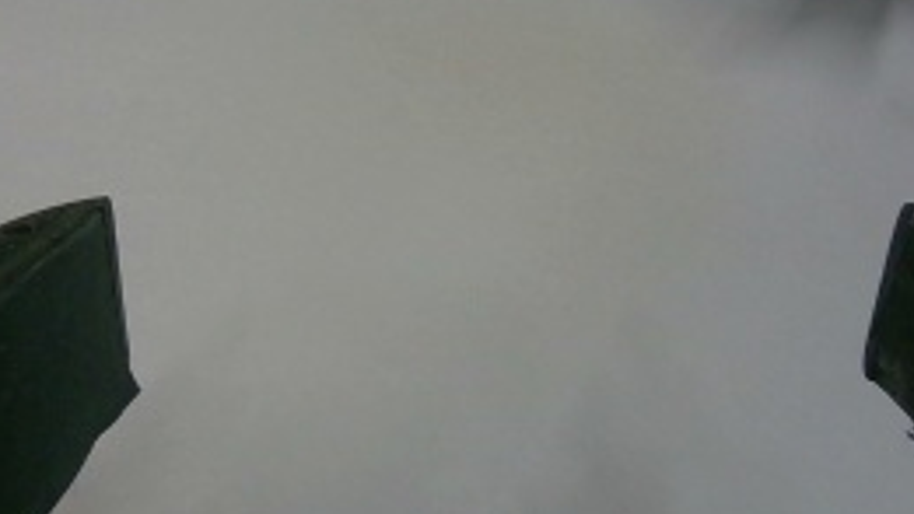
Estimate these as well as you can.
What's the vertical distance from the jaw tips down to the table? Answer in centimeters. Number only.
7.3
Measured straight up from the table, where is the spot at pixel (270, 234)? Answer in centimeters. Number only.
0.0
